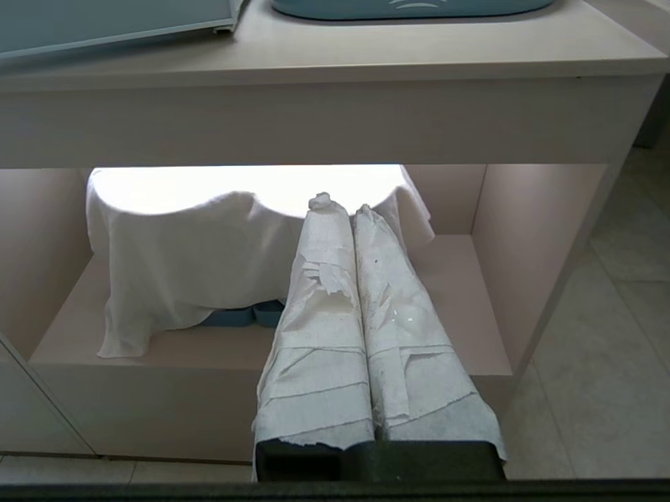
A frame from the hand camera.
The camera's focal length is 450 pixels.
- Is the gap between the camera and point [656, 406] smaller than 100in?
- yes
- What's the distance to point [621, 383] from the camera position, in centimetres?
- approximately 120.8cm
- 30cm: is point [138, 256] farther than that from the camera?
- yes
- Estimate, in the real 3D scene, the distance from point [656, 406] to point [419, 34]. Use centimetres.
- approximately 119.0cm
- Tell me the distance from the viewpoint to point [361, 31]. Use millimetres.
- approximately 466mm
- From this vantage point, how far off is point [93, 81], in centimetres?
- approximately 40.5cm
